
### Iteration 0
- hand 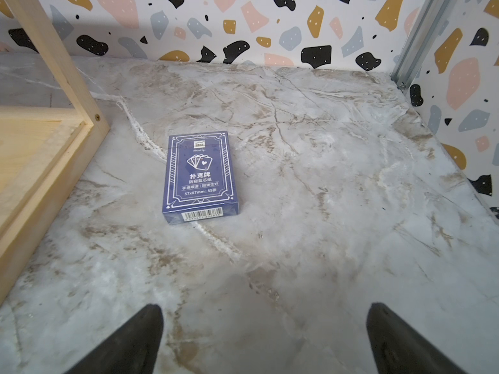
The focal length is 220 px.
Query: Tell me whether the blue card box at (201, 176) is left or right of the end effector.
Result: Left
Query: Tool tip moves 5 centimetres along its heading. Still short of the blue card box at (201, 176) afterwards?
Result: Yes

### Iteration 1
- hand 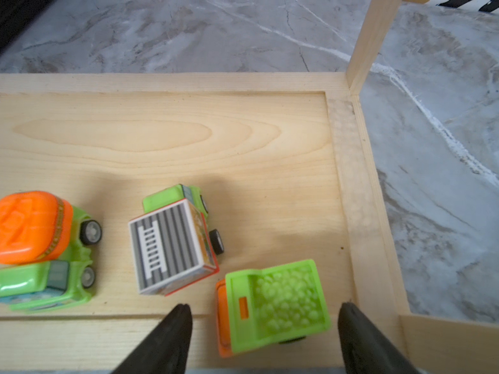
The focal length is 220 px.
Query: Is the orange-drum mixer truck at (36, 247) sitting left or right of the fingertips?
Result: Left
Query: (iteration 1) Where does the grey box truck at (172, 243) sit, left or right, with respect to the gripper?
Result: Left
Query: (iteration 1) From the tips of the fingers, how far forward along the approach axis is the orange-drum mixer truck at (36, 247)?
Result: 0.7 centimetres
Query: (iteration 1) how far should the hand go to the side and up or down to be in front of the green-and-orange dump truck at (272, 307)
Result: Right: 0.2 centimetres; up: 0.4 centimetres
